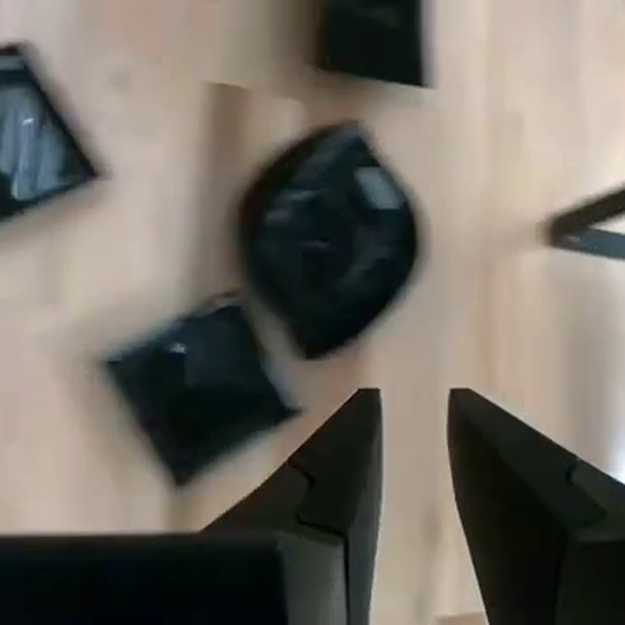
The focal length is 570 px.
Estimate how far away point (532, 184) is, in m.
0.324
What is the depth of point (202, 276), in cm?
24.9
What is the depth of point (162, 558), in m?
0.034
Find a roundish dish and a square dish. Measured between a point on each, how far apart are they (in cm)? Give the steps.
Roundish dish: at (328, 235), depth: about 24.6 cm
Square dish: at (200, 398), depth: about 23.6 cm
Difference across the image: about 8.8 cm
Depth difference = 24.6 - 23.6 = 1.0 cm
Straight-line distance = sqrt(difference across the image^2 + depth difference^2) = sqrt(8.8^2 + 1.0^2) = 8.9 cm
